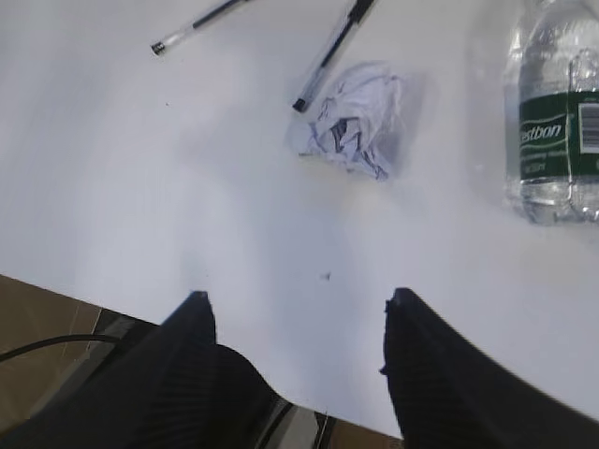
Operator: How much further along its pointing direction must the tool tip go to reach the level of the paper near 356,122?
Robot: Something like 20.2 centimeters.
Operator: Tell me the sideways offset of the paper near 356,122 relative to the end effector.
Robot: Should be 4.4 centimeters to the right.
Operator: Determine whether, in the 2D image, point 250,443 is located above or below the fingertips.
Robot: In the 2D image, point 250,443 is below the fingertips.
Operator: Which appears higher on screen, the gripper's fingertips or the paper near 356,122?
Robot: The paper near 356,122 is higher in the picture.
